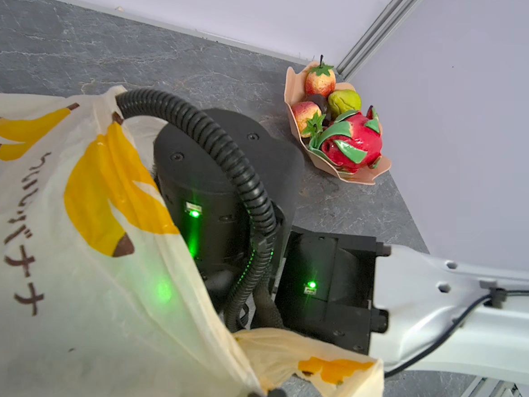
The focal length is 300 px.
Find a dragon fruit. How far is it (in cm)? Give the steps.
Pixel: (346, 144)
Opposite edges: (339, 115), (353, 172)
Span in the image = sqrt((353 - 339)^2 + (172 - 115)^2) = 59 px
Actual span ≈ 9.7 cm
Distance = focal length * actual span / span in the image = 300 * 9.7 / 59 = 49.3 cm
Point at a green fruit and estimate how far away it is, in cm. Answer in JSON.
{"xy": [343, 101], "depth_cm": 55.9}
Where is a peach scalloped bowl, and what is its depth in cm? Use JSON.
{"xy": [295, 80], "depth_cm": 55.8}
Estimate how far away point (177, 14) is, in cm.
52.1
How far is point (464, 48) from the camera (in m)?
0.622
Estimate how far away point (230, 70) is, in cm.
55.4
